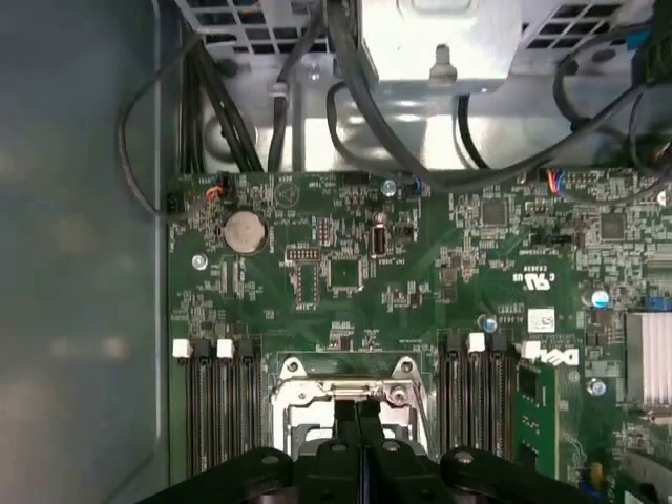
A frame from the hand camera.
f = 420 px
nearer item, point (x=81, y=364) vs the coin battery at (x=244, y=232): Point (x=81, y=364)
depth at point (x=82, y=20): 14.3 centimeters
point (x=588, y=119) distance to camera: 19.0 centimeters
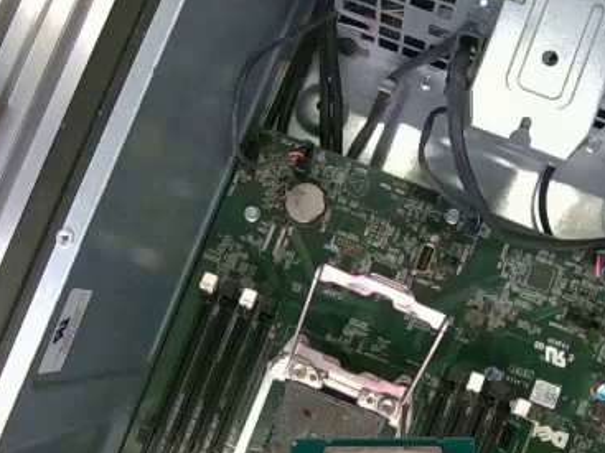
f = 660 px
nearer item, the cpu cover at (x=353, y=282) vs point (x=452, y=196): The cpu cover at (x=353, y=282)
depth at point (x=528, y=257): 32.0 centimeters
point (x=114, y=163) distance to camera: 18.9 centimeters
